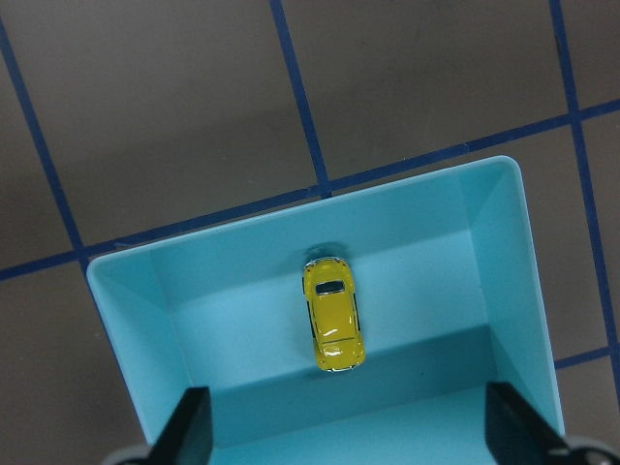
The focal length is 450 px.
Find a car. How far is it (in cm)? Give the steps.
Pixel: (327, 283)
Edges: (323, 258), (343, 369)
Size in the image = √((343 − 323)² + (369 − 258)²) = 113 px
Real size ≈ 10.8 cm
Distance from the camera = focal length × real size / size in the image = 450 × 10.8 / 113 = 43.0 cm
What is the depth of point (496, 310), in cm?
41.6
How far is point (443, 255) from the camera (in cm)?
42.8
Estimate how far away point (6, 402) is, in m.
0.446
